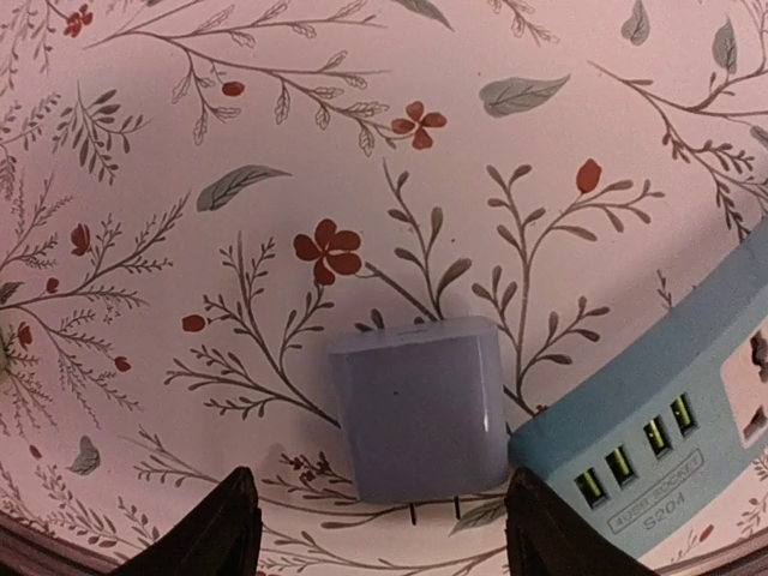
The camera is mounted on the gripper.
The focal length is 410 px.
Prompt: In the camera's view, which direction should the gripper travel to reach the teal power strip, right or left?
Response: right

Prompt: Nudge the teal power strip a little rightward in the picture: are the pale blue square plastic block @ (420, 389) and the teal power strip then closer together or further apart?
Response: further apart

